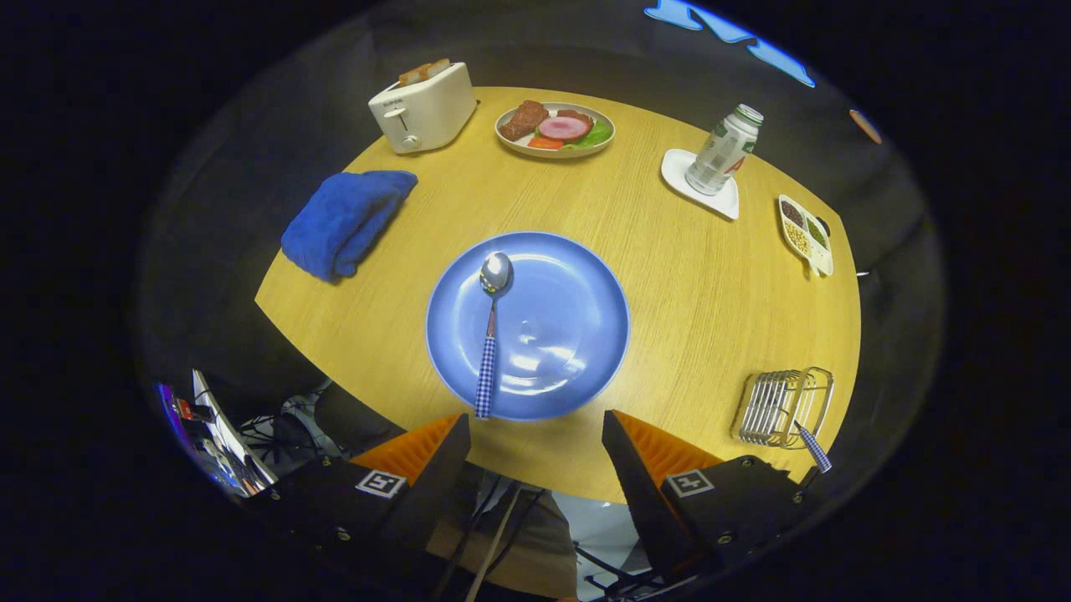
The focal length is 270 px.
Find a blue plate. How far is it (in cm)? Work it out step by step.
Pixel: (578, 334)
Endpoints: (425, 326), (630, 326)
Apparent size = 630 − 425 = 205 px
Real size ≈ 21.1 cm
Distance = focal length × real size ÷ apparent size = 270 × 21.1 ÷ 205 = 27.8 cm
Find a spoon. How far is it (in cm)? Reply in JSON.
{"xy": [490, 334], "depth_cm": 27.9}
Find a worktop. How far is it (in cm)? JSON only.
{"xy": [686, 277], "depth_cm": 30.5}
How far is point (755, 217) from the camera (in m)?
0.334
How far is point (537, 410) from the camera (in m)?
0.252
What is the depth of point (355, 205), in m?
0.273
